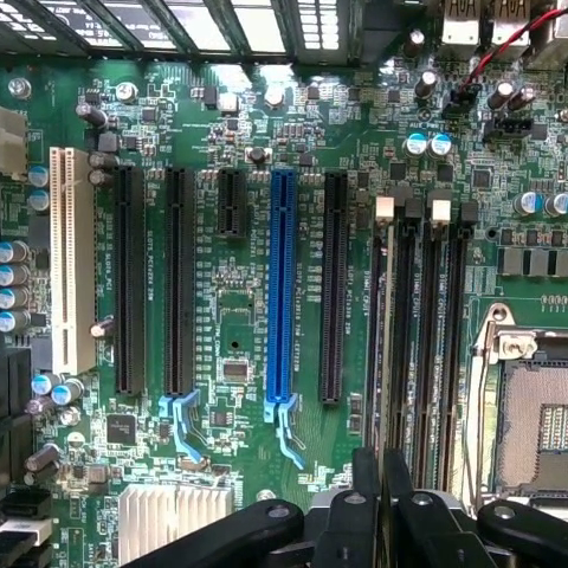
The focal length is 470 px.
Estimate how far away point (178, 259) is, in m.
0.18
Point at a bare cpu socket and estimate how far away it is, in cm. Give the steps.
Position in the image: (556, 427)
Edges: (555, 494), (562, 360)
Apparent size = √((562 - 555)² + (494 - 360)²) = 134 px
Actual size ≈ 5.7 cm
Depth = focal length × actual size / apparent size = 470 × 5.7 / 134 = 20.0 cm
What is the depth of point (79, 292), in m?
0.18
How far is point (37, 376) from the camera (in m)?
0.19
